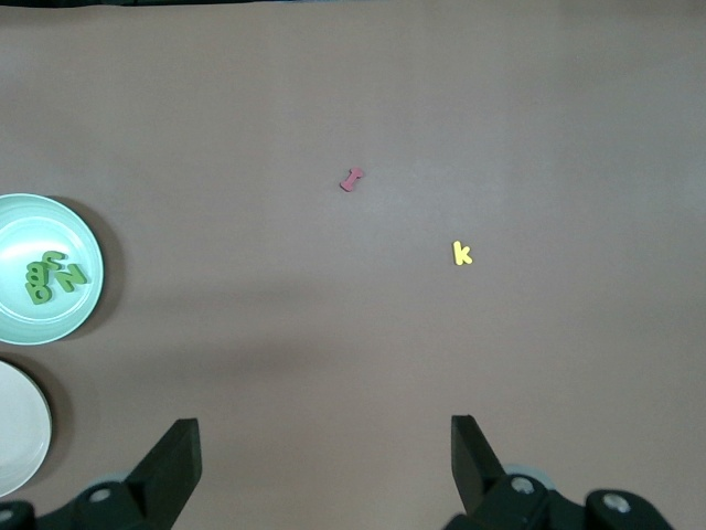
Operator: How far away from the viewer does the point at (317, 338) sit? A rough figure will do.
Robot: 602 mm
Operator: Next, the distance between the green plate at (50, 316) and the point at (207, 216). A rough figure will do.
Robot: 254 mm
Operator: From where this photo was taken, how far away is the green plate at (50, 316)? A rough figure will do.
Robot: 577 mm
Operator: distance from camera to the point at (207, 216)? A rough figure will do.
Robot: 585 mm
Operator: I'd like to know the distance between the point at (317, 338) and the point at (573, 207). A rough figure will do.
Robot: 410 mm
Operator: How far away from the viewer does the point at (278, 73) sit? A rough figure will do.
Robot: 578 mm
